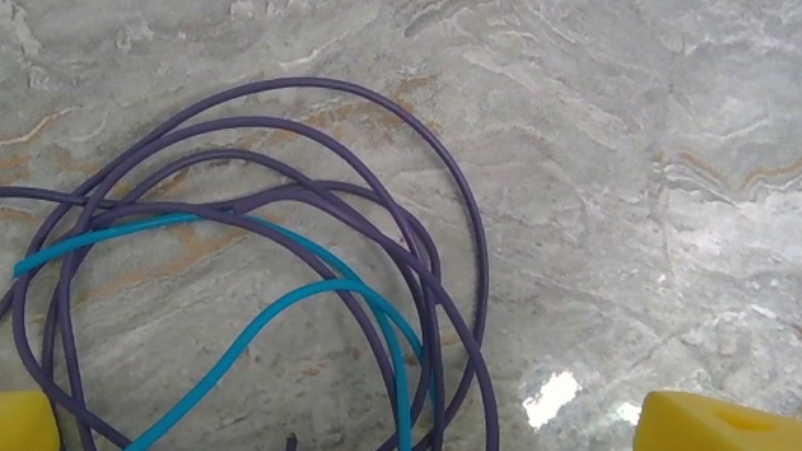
Which way, and how far, should the hand shift sideways to be centered on the marble?
1) right: 6 cm
2) left: 6 cm
-> 1
After going 10 cm forward, am I still short of the marble?
1) No
2) Yes
-> 1
